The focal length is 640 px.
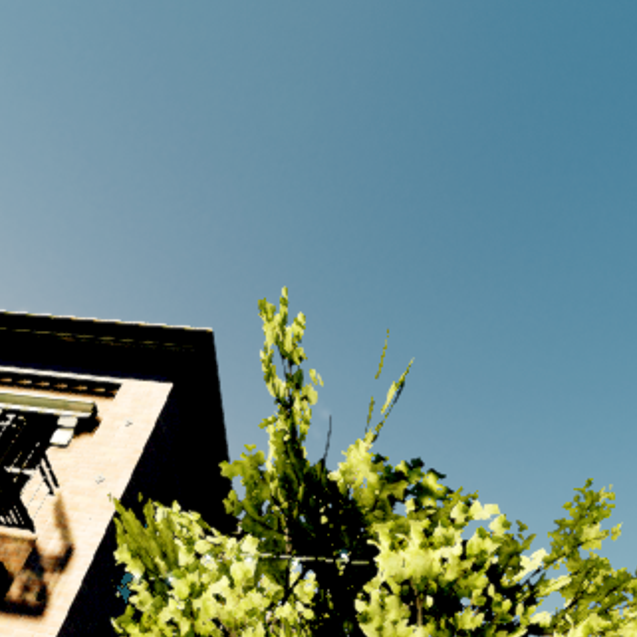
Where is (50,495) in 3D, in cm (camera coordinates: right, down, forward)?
(-381, 254, 847)

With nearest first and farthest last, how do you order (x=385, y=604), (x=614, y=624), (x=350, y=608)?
(x=385, y=604) < (x=350, y=608) < (x=614, y=624)

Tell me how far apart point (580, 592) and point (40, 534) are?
6358mm

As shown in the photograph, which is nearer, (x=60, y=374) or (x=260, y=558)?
(x=260, y=558)

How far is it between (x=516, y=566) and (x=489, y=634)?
4.02 feet

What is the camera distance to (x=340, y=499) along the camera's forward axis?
5.65 metres

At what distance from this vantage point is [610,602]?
6126 mm

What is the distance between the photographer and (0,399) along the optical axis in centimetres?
987

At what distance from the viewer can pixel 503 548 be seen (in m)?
5.71

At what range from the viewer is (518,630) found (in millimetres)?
5225

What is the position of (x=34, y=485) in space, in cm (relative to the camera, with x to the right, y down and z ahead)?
(-412, 245, 865)

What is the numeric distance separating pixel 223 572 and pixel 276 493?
3.85 feet

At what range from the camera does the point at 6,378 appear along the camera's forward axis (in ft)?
34.6

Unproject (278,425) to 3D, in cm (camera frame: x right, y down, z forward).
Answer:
(-37, 103, 576)

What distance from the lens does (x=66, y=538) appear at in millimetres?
7626

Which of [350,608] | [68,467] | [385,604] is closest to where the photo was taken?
[385,604]

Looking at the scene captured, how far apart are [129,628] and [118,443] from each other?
496cm

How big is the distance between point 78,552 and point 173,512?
4.48 feet

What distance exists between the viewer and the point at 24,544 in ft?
25.6

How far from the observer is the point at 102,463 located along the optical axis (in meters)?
8.70

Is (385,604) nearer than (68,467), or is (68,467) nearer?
(385,604)

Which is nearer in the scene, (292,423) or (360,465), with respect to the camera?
(292,423)

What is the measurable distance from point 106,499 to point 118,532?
0.99m
